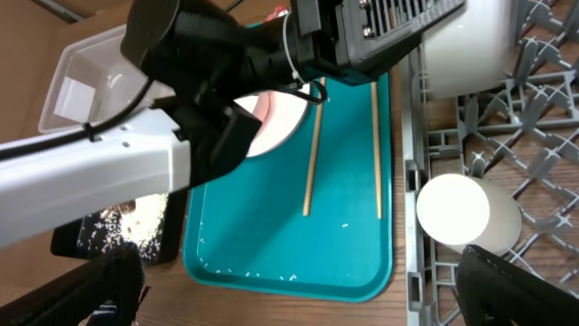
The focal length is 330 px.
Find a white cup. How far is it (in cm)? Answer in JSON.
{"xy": [468, 210], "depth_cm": 25.7}
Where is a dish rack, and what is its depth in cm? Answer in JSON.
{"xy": [536, 132], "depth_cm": 33.3}
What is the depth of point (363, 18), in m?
0.225
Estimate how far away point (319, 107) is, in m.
0.467
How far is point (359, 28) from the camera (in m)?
0.224
